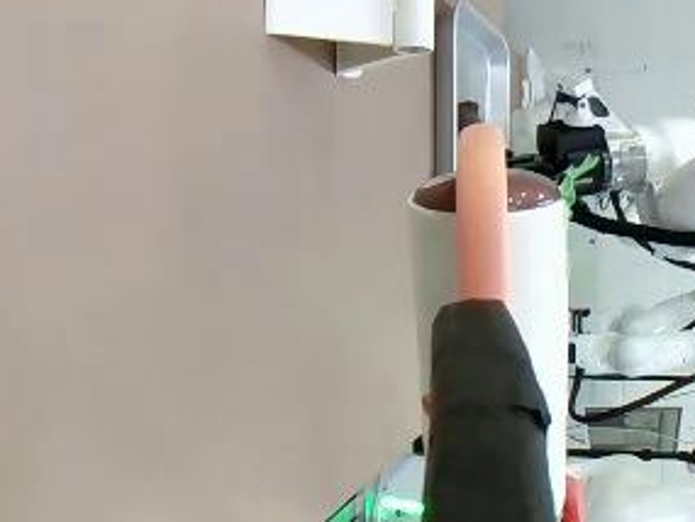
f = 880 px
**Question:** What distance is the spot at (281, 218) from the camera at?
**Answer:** 56.8 cm.

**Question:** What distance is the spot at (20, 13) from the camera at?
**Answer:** 32.3 cm.

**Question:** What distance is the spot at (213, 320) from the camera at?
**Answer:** 47.8 cm.

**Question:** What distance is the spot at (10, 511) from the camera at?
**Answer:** 31.5 cm.

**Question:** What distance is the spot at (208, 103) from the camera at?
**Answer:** 47.1 cm.

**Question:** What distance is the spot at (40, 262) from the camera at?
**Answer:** 33.9 cm.

